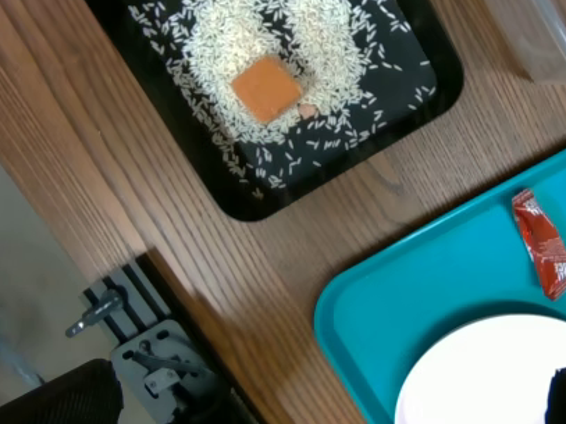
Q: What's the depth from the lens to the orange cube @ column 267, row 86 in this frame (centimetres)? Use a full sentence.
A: The orange cube @ column 267, row 86 has a depth from the camera of 31 centimetres.
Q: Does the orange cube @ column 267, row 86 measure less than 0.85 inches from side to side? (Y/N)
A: N
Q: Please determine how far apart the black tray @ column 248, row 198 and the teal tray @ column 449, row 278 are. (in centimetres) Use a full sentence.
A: The direct distance between the black tray @ column 248, row 198 and the teal tray @ column 449, row 278 works out to 17 centimetres.
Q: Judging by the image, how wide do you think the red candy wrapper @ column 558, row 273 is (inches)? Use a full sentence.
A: The physical width of the red candy wrapper @ column 558, row 273 comes out to 1 inch.
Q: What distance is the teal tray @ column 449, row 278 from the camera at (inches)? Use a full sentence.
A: Looking through the camera, the teal tray @ column 449, row 278 is about 14 inches away.
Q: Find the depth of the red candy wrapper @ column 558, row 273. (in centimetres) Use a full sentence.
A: The range from the camera to the red candy wrapper @ column 558, row 273 is 33 centimetres.
